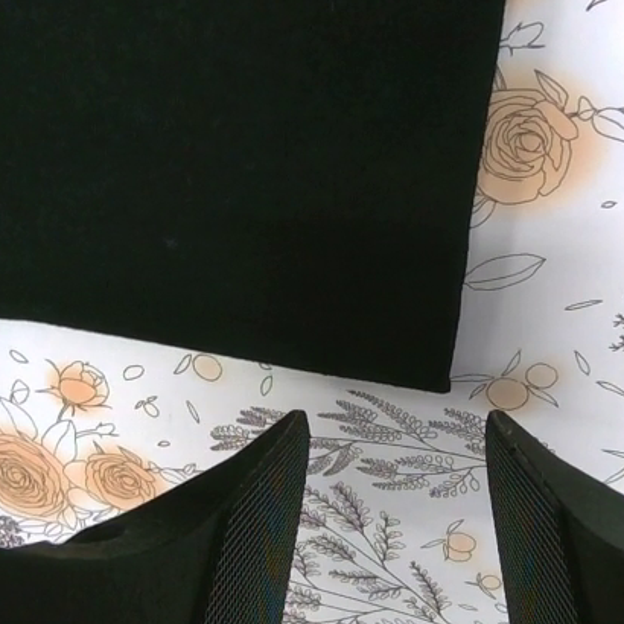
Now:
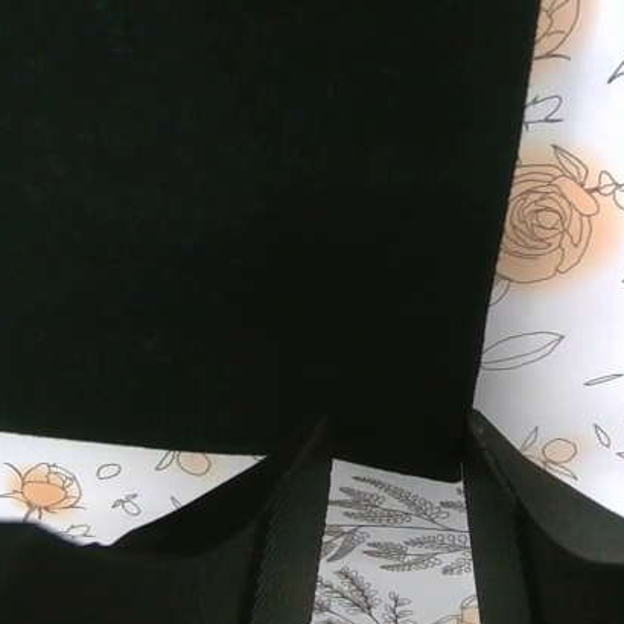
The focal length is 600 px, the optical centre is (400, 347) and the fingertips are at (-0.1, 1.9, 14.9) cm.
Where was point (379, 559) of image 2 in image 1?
[372, 476]
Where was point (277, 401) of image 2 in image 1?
[281, 306]
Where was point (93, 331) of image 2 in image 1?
[125, 231]
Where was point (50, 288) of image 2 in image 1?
[92, 189]
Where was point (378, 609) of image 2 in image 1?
[369, 528]
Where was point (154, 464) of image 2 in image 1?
[173, 368]
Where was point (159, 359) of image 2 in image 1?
[179, 257]
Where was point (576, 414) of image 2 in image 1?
[557, 339]
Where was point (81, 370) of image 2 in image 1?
[113, 268]
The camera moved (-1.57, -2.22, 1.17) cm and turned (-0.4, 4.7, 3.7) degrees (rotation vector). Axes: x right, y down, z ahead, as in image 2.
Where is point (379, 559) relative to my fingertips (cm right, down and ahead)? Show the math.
Same point in image 1: (372, 476)
Lens distortion: small
With the camera's turn undone = (372, 476) rotated by (0.4, -4.7, -3.7) degrees = (331, 476)
Disparity in y = 476 − 559 = -83 px
Pixels from centre = 476 − 347 = 129 px
Depth = (focal length × move down − pixels from centre × move ahead) ÷ disparity = (600 × (-2.22) − 129 × 1.17) ÷ (-83) = (-1332 − 150.93) ÷ (-83) = -1482.93 ÷ (-83) = 17.9 cm
Right of the camera = (x − centre x) × depth ÷ focal length = (379 − 400) × 17.9 ÷ 600 = -0.6 cm
Down from the camera = (y − centre y) × depth ÷ focal length = (559 − 347) × 17.9 ÷ 600 = 6.3 cm
Offset = (right, down, depth) − fingertips = (-0.6, 6.3, 17.9) − (-0.1, 1.9, 14.9) = (-0.5, 4.4, 3.0) cm
Between the fingers? no
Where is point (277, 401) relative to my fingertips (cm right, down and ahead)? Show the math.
Same point in image 1: (281, 306)
Lens distortion: small
With the camera's turn undone = (281, 306) rotated by (0.4, -4.7, -3.7) degrees = (226, 310)
Disparity in y = 310 − 401 = -91 px
Pixels from centre = 310 − 347 = -37 px
Depth = (focal length × move down − pixels from centre × move ahead) ÷ disparity = (600 × (-2.22) − (-37) × 1.17) ÷ (-91) = (-1332 − (-43.29)) ÷ (-91) = -1288.71 ÷ (-91) = 14.2 cm
Right of the camera = (x − centre x) × depth ÷ focal length = (277 − 400) × 14.2 ÷ 600 = -2.9 cm
Down from the camera = (y − centre y) × depth ÷ focal length = (401 − 347) × 14.2 ÷ 600 = 1.3 cm
Offset = (right, down, depth) − fingertips = (-2.9, 1.3, 14.2) − (-0.1, 1.9, 14.9) = (-2.8, -0.6, -0.7) cm
Between the fingers? maybe
